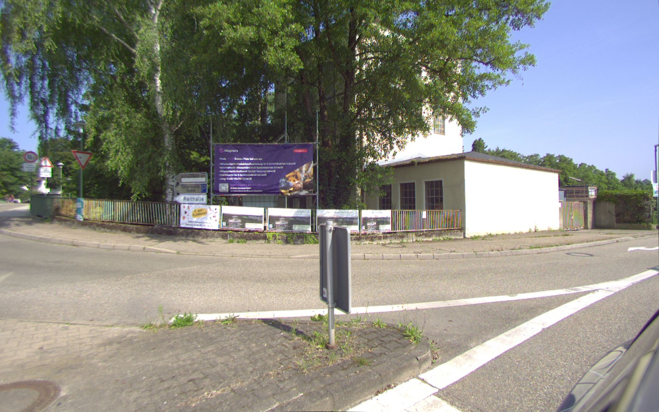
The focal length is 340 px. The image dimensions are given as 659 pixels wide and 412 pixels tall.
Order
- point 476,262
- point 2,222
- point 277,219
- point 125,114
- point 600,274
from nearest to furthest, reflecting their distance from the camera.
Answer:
1. point 600,274
2. point 476,262
3. point 277,219
4. point 125,114
5. point 2,222

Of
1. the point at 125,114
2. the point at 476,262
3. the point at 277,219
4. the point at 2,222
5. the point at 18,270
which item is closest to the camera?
the point at 18,270

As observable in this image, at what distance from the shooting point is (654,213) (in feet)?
73.2

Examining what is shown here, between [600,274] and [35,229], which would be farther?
[35,229]

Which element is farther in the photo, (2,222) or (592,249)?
(2,222)

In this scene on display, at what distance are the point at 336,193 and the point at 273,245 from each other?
13.1 feet

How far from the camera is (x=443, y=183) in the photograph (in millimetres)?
15423

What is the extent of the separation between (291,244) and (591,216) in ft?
77.9

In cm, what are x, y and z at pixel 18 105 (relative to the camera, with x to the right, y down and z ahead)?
(-1198, -363, 1329)

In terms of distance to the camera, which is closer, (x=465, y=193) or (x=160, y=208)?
(x=160, y=208)

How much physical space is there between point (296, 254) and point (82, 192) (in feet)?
65.7

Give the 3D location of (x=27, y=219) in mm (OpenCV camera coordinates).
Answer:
(-13540, 772, 15527)

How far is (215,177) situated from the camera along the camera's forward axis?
11.7 meters

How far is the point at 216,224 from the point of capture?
1127cm

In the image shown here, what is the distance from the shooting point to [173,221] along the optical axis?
1299 centimetres

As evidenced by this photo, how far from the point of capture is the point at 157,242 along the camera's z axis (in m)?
10.3

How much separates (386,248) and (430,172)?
7.07 meters

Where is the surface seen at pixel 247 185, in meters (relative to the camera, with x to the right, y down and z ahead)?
(-2.64, -0.56, 11.60)

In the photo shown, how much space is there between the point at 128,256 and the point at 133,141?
6.14m

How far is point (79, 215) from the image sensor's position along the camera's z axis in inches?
530

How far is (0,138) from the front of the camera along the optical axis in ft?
255

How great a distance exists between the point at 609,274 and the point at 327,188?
860cm

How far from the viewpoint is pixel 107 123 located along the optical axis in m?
12.5
